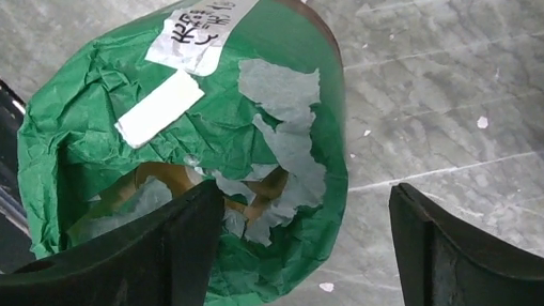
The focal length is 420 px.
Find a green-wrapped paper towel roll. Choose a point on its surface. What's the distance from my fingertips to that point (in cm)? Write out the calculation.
Where the fingertips would meet: pixel (313, 185), depth ≈ 14.9 cm
Green-wrapped paper towel roll: pixel (220, 87), depth ≈ 11.4 cm
Ahead = object depth - fingertip depth = 11.4 - 14.9 = -3.5 cm
Right of the fingertips ≈ -2.4 cm
Down from the fingertips ≈ -3.1 cm
Total distance = √(ahead² + right² + down²) = √((-3.5)² + (-2.4)² + (-3.1)²) = 5.3 cm
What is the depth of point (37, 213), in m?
0.118
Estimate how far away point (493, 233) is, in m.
0.281
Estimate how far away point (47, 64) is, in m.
0.244
